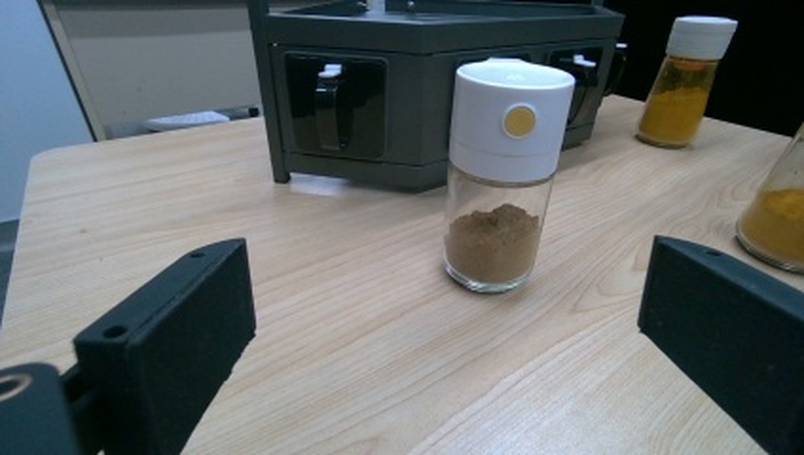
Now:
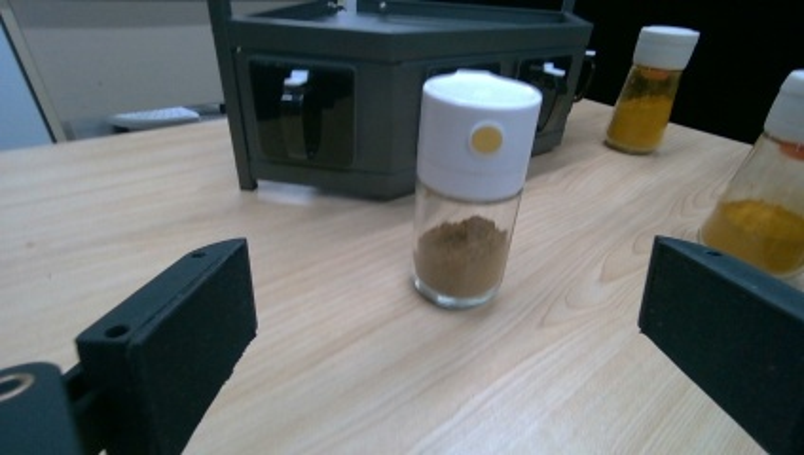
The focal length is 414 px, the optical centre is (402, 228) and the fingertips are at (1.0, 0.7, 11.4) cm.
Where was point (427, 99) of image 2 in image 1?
[460, 83]
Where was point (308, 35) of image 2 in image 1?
[341, 28]
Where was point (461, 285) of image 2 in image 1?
[493, 269]
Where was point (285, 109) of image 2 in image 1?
[319, 100]
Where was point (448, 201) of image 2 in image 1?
[480, 184]
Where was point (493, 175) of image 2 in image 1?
[526, 157]
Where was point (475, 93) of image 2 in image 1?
[508, 77]
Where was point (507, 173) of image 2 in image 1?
[539, 156]
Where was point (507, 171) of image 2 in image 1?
[539, 154]
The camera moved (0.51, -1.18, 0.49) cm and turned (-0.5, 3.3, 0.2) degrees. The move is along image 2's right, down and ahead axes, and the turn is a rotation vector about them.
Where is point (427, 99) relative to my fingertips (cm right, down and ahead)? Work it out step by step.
In image 1: (460, 83)
Lens distortion: small
Corrected for the turn = (460, 83) rotated by (0.5, -3.3, -0.2) degrees = (435, 80)
Parallax in y = 80 − 99 = -19 px
Pixels from centre = 80 − 228 = -148 px
Depth = (focal length × move down − pixels from centre × move ahead) ÷ parallax = (414 × (-1.18) − (-148) × 0.49) ÷ (-19) = (-488.52 − (-72.52)) ÷ (-19) = -416 ÷ (-19) = 21.9 cm
Right of the camera = (x − centre x) × depth ÷ focal length = (427 − 402) × 21.9 ÷ 414 = 1.3 cm
Down from the camera = (y − centre y) × depth ÷ focal length = (99 − 228) × 21.9 ÷ 414 = -6.8 cm
Offset = (right, down, depth) − fingertips = (1.3, -6.8, 21.9) − (1.0, 0.7, 11.4) = (0.3, -7.5, 10.5) cm
Between the fingers? no
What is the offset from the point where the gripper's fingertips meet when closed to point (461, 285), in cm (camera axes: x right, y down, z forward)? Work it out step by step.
In image 1: (493, 269)
Lens distortion: small
Corrected for the turn = (493, 269) rotated by (0.5, -3.3, -0.2) degrees = (468, 265)
Parallax in y = 265 − 285 = -20 px
Pixels from centre = 265 − 228 = 37 px
Depth = (focal length × move down − pixels from centre × move ahead) ÷ parallax = (414 × (-1.18) − 37 × 0.49) ÷ (-20) = (-488.52 − 18.13) ÷ (-20) = -506.65 ÷ (-20) = 25.3 cm
Right of the camera = (x − centre x) × depth ÷ focal length = (461 − 402) × 25.3 ÷ 414 = 3.6 cm
Down from the camera = (y − centre y) × depth ÷ focal length = (285 − 228) × 25.3 ÷ 414 = 3.5 cm
Offset = (right, down, depth) − fingertips = (3.6, 3.5, 25.3) − (1.0, 0.7, 11.4) = (2.6, 2.8, 13.9) cm
Between the fingers? no
